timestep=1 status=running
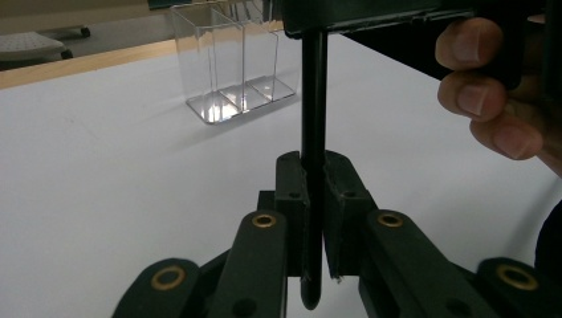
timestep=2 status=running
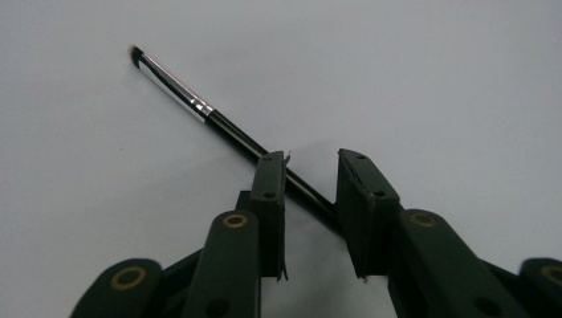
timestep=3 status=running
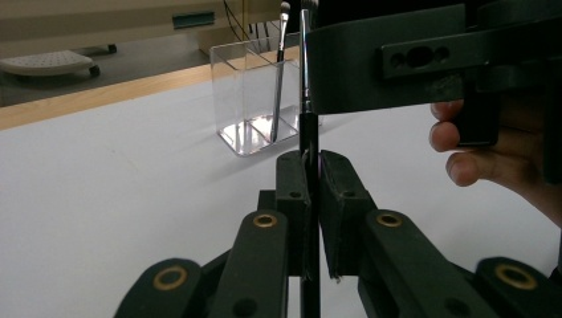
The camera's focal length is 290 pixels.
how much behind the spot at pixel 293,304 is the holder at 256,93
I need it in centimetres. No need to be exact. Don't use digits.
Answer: Seven centimetres
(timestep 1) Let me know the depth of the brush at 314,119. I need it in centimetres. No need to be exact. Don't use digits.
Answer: Eight centimetres
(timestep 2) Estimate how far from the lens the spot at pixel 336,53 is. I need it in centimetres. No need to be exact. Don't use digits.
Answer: Fourteen centimetres
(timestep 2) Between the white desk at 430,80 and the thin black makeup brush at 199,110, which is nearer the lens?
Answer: The thin black makeup brush
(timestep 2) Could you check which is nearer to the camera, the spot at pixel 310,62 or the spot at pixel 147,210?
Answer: The spot at pixel 147,210
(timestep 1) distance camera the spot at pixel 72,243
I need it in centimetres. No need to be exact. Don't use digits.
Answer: Twenty centimetres
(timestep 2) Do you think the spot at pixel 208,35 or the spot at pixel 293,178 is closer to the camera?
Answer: The spot at pixel 293,178
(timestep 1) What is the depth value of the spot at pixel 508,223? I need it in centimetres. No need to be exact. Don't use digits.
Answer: Twenty-five centimetres
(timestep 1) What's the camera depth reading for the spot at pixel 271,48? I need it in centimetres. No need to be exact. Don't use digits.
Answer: Twenty-nine centimetres
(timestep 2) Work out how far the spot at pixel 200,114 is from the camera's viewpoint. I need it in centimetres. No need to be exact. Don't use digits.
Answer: Twelve centimetres
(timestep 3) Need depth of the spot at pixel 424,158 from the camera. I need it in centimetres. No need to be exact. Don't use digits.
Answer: Thirty-four centimetres
